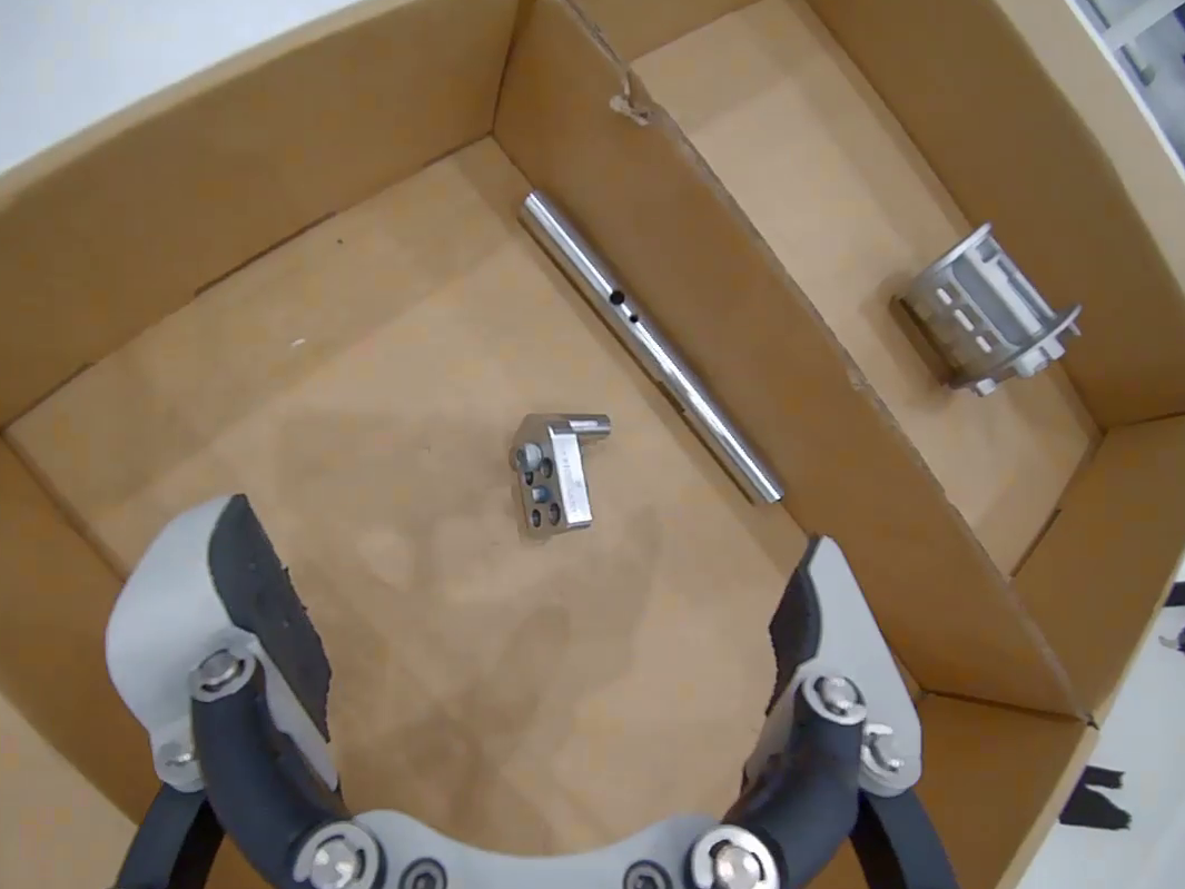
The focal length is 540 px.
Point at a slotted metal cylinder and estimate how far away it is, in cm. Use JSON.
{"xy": [985, 313], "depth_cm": 21.8}
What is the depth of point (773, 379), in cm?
18.6
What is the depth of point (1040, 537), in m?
0.260
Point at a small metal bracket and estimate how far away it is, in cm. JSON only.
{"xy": [561, 471], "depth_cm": 17.3}
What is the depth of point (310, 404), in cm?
18.0
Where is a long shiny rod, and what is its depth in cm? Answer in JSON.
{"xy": [650, 342], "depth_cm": 20.3}
